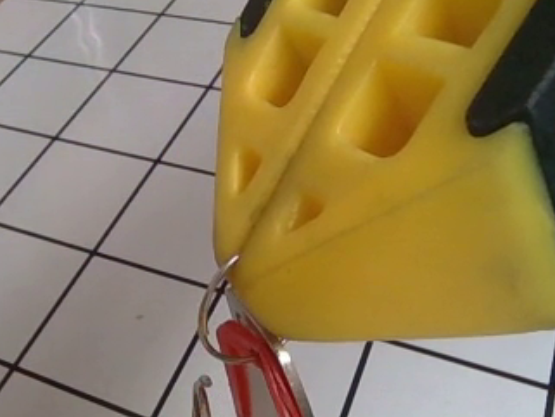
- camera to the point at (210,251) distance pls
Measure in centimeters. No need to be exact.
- 47 centimeters
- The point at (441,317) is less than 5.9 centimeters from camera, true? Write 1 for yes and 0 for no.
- 0
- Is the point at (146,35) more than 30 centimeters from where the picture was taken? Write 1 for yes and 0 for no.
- 1
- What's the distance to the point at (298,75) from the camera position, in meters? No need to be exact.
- 0.10 meters
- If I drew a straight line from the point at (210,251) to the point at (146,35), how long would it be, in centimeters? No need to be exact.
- 29 centimeters
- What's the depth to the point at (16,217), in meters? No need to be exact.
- 0.51 meters
